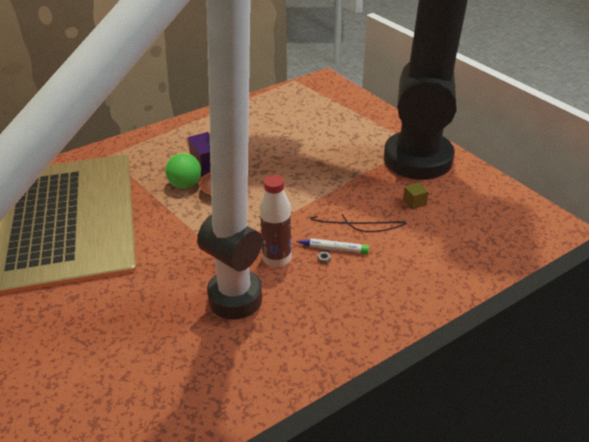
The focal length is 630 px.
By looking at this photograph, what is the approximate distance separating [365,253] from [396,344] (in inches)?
7.43

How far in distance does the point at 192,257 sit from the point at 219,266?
0.537ft

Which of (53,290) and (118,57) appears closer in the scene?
(118,57)

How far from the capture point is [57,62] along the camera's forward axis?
140.6 cm

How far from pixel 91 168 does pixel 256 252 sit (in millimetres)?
505

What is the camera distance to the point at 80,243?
1.057 m

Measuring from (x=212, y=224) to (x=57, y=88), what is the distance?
1.117 ft

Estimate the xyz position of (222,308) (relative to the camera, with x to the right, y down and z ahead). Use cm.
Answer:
(-10.6, 12.8, 92.2)

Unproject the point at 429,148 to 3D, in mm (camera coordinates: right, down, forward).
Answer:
(257, -137, 1196)

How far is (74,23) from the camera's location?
1.381 meters

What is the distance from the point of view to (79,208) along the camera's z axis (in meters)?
1.132

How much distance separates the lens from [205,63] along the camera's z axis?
1628mm

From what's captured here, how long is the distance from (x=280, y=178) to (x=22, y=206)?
0.512 meters

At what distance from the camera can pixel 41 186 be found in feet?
3.885

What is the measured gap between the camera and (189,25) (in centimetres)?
154.5

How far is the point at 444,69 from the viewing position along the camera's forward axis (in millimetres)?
1095

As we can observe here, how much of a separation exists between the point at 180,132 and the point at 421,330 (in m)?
0.706

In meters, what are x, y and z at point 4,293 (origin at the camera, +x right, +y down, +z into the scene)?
(-0.457, 0.114, 0.980)

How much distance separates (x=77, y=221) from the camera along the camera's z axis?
3.618 ft
